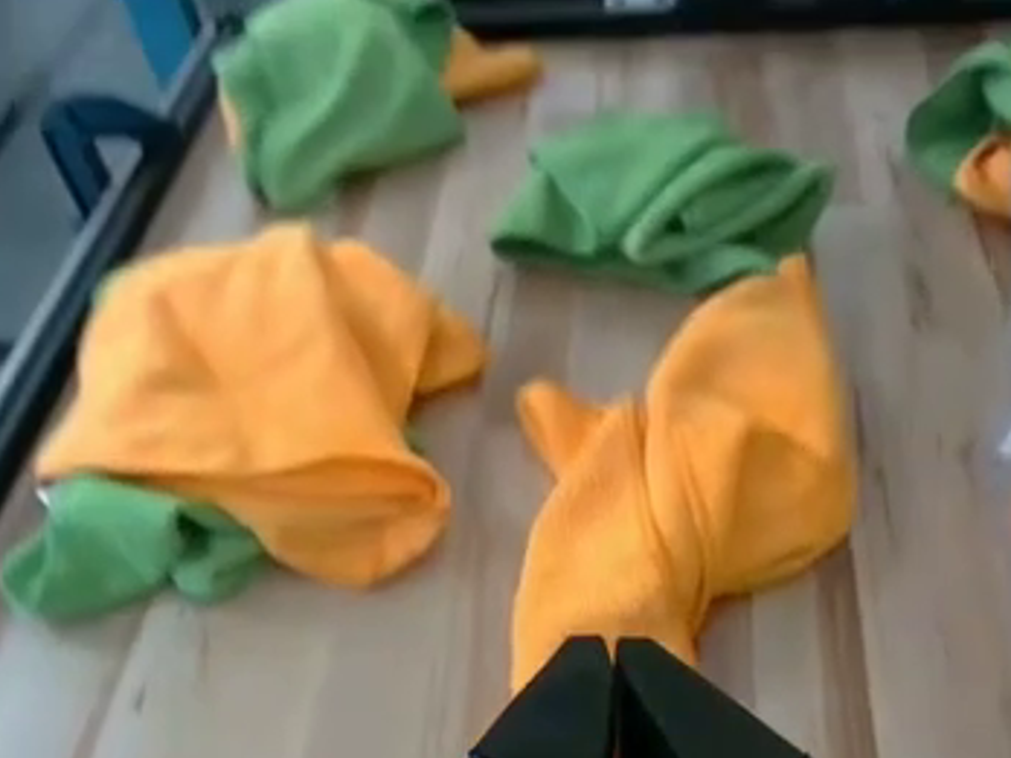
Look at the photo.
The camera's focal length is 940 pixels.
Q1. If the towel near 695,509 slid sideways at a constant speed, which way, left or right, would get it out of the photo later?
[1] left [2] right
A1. 1

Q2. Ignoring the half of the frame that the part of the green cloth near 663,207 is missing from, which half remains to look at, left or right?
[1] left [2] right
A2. 2

